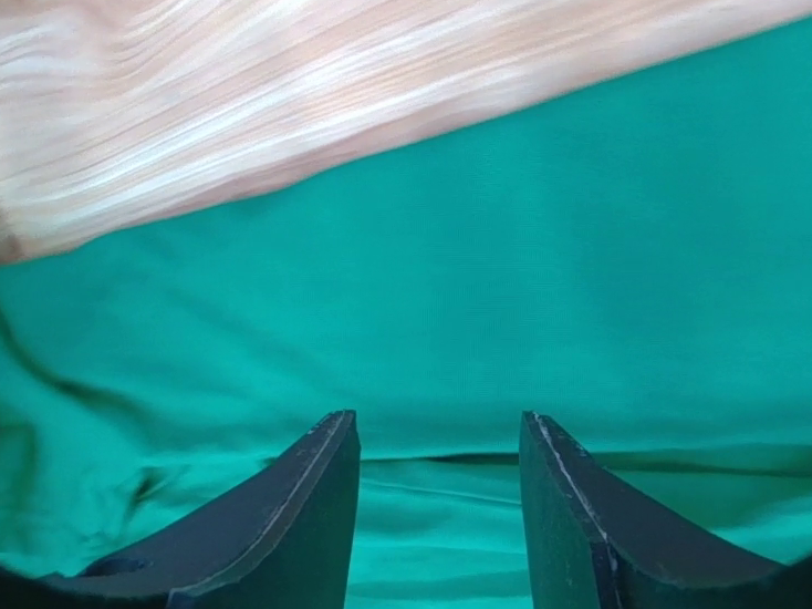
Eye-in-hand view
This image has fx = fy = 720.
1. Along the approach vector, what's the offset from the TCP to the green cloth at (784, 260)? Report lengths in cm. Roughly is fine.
6 cm
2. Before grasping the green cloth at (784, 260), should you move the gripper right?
yep
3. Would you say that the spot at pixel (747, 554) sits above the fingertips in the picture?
nope
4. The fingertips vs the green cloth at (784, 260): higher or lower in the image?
lower
